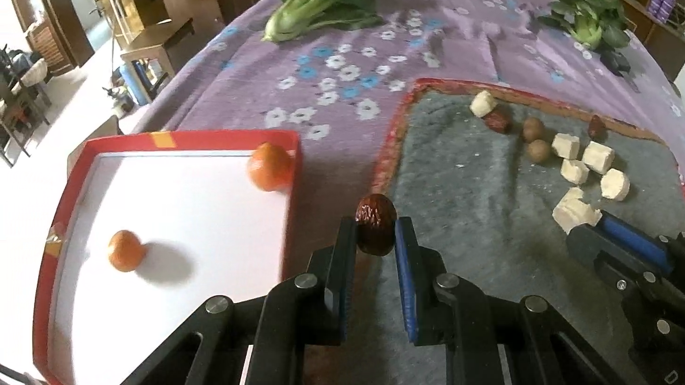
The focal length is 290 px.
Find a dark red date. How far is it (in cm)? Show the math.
Location: (376, 230)
Endpoints: (376, 193), (376, 256)
Span in pixels = 256 - 193 = 63 px
True span ≈ 2.8 cm
Depth = focal length · true span / span in pixels = 290 · 2.8 / 63 = 12.9 cm
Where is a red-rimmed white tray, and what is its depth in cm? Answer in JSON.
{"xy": [292, 175], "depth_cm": 19.2}
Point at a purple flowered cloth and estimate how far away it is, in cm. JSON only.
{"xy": [330, 76], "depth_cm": 30.9}
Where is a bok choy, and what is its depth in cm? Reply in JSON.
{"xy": [321, 5], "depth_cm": 36.7}
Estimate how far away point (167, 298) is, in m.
0.149
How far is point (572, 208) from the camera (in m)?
0.117
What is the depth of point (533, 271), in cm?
17.6
